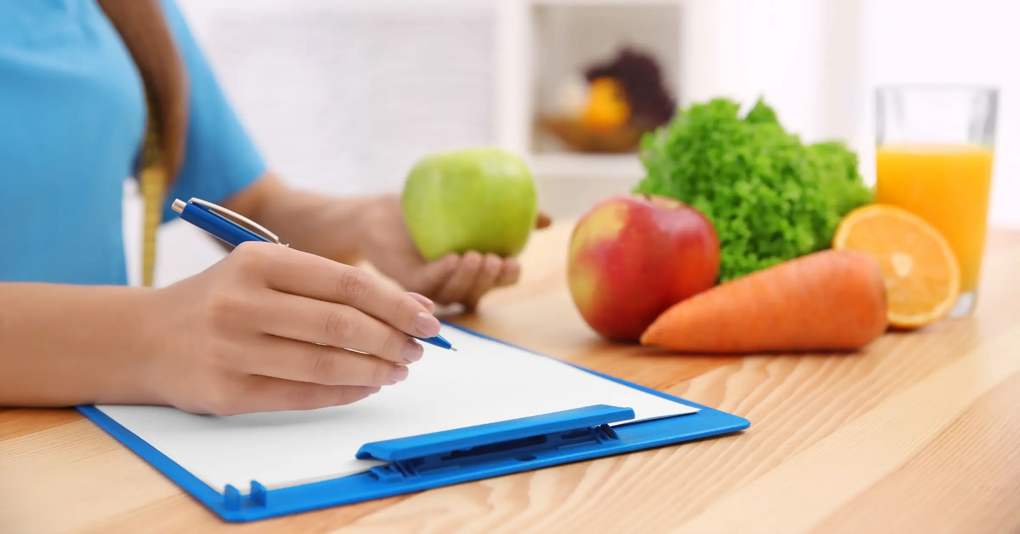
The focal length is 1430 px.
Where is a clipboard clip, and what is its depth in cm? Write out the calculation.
Position in the image: (495, 443)
Endpoints: (358, 458), (633, 417)
Size in the image = √((633 - 358)² + (458 - 417)²) = 278 px
Physical size ≈ 10.9 cm
Depth = focal length · physical size / size in the image = 1430 · 10.9 / 278 = 56.1 cm
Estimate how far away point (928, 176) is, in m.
0.844
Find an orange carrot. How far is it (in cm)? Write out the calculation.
Position in the image: (781, 309)
Endpoints: (643, 334), (883, 291)
Size in the image = √((883 - 643)² + (334 - 291)²) = 244 px
Physical size ≈ 12.7 cm
Depth = focal length · physical size / size in the image = 1430 · 12.7 / 244 = 74.4 cm
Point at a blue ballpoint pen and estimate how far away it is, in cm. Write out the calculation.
Position in the image: (243, 233)
Endpoints: (174, 200), (455, 349)
Size in the image = √((455 - 174)² + (349 - 200)²) = 318 px
Physical size ≈ 13.9 cm
Depth = focal length · physical size / size in the image = 1430 · 13.9 / 318 = 62.5 cm
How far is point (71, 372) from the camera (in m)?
0.625
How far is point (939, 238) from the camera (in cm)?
82.2
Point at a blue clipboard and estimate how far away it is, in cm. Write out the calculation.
Position in the image: (450, 451)
Endpoints: (93, 421), (746, 421)
Size in the image = 746 - 93 = 653 px
Physical size ≈ 25.3 cm
Depth = focal length · physical size / size in the image = 1430 · 25.3 / 653 = 55.4 cm
